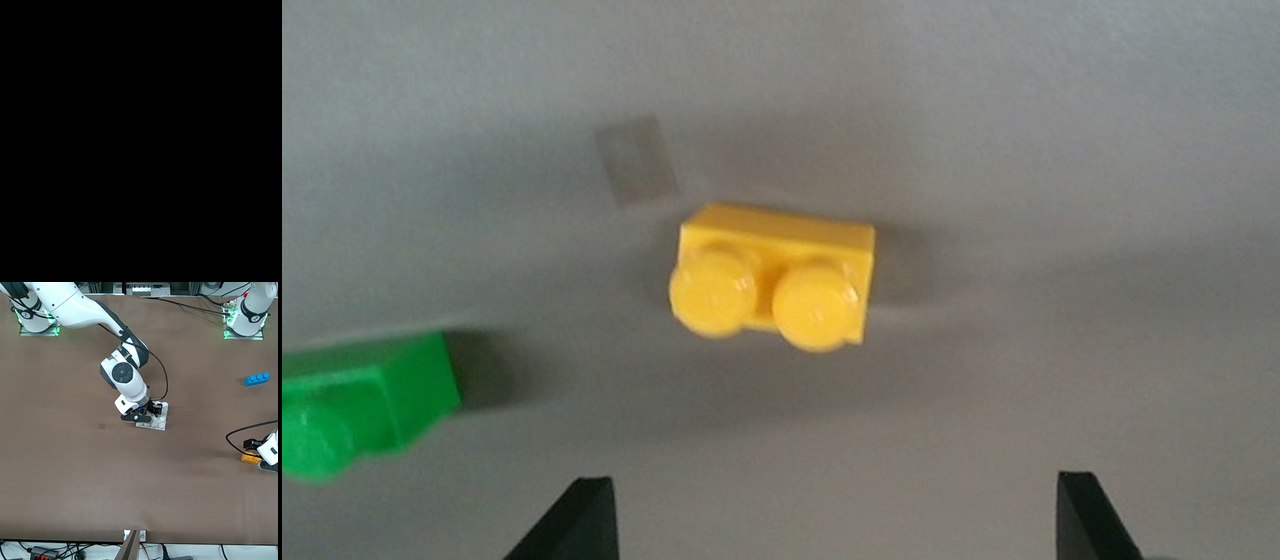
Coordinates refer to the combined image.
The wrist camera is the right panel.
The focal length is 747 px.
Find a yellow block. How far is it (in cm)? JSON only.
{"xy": [774, 275], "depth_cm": 24.0}
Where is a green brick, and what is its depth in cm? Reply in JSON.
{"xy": [353, 405], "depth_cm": 23.3}
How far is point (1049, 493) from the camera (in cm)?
29.7
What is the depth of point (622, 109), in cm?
26.4
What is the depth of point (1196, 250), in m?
0.281
